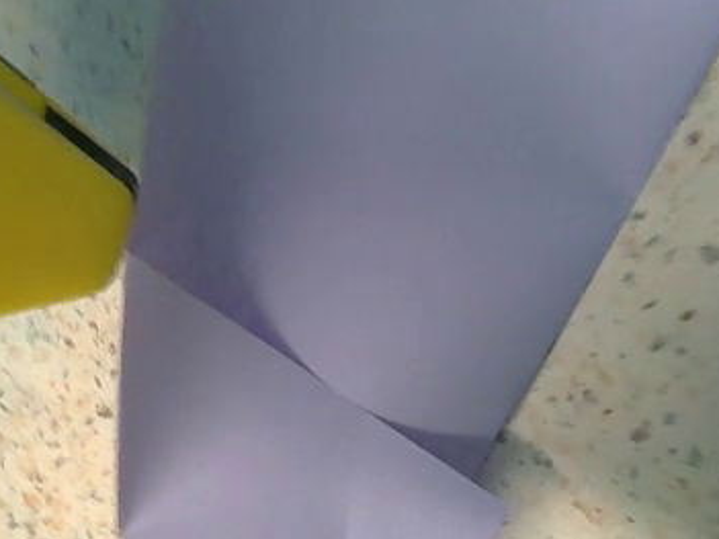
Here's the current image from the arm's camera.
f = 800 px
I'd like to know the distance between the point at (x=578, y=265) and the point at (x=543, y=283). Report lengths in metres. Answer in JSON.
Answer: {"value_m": 0.007}
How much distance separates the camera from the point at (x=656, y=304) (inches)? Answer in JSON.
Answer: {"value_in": 5.7}
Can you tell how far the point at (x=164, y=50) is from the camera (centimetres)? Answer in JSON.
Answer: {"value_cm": 19.7}
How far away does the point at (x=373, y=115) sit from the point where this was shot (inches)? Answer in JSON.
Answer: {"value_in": 6.7}
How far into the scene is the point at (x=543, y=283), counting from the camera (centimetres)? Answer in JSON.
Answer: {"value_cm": 15.3}
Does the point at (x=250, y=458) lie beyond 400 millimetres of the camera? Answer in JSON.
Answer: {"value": false}
